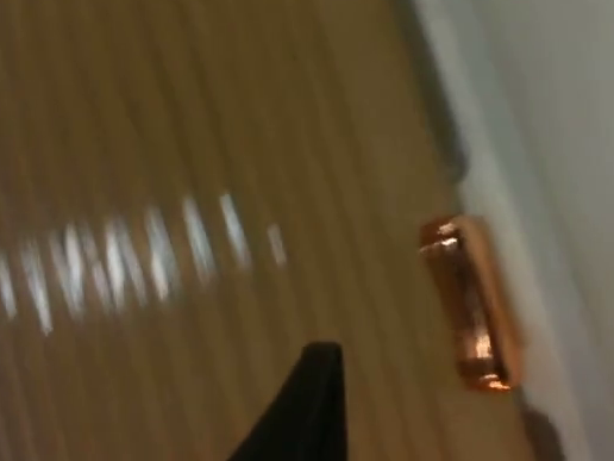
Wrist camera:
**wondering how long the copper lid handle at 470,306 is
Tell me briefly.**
Roughly 4.3 cm at its longest.

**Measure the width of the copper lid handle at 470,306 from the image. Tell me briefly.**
Roughly 1.5 cm.

